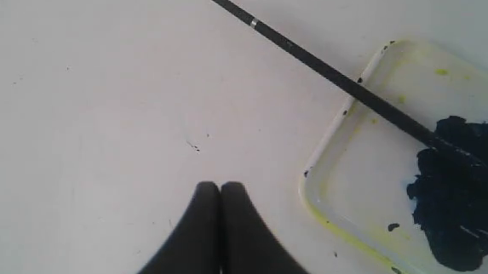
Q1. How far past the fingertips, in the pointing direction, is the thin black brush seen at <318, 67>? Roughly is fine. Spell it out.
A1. two hundred fifty-seven millimetres

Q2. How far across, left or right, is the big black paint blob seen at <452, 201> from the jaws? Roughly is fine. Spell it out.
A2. one hundred ninety-eight millimetres right

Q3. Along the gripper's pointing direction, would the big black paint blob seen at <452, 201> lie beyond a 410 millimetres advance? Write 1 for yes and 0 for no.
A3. 0

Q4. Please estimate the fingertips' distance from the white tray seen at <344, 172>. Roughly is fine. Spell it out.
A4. two hundred seventy-five millimetres

